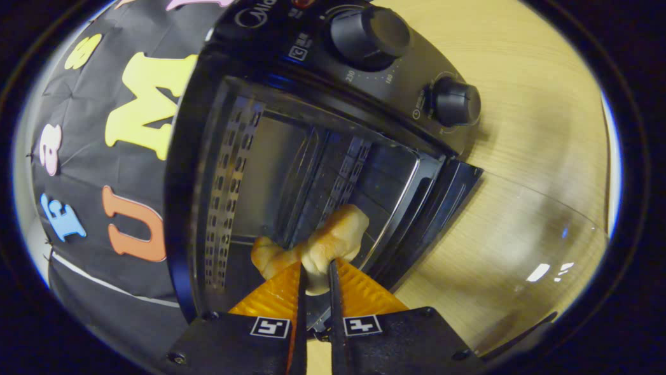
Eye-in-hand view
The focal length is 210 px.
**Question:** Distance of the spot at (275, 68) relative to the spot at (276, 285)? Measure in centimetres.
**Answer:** 11.7 centimetres.

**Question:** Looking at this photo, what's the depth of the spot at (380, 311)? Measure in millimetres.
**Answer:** 75 millimetres.

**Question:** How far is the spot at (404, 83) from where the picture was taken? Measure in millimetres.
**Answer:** 93 millimetres.

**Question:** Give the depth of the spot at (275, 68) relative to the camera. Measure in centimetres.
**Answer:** 6.6 centimetres.

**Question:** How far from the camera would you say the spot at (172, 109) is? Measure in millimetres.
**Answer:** 404 millimetres.

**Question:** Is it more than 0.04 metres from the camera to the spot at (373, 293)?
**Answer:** Yes.

